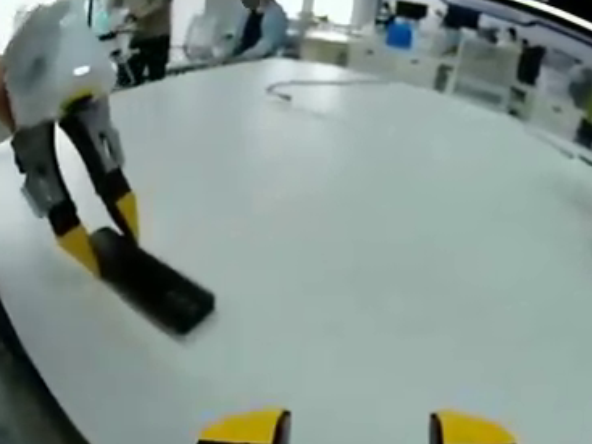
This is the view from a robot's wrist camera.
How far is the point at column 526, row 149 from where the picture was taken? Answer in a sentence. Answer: Seen from the camera, the point at column 526, row 149 lies at a depth of 60.7 cm.
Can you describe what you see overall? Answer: I see a large white tabletop with a robot gripper on the left holding or touching a dark rectangular object. The yellow tips of my own gripper show at the bottom edge. In the background are people and a cluttered room with white furniture.
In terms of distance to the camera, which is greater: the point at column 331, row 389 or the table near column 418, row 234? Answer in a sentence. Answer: In this photo, of the point at column 331, row 389 and the table near column 418, row 234, the more distant one is the table near column 418, row 234.
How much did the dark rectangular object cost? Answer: I can't tell its price from this photo.
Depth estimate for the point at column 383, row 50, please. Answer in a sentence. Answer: Seen from the camera, the point at column 383, row 50 lies at a depth of 240.1 cm.
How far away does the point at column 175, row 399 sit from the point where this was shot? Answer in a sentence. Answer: The point at column 175, row 399 sits 17.2 cm from the camera.
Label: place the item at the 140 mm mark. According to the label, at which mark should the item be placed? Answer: The item should be placed at the 140 mm mark.
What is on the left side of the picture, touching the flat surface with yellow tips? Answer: Another robot gripper.
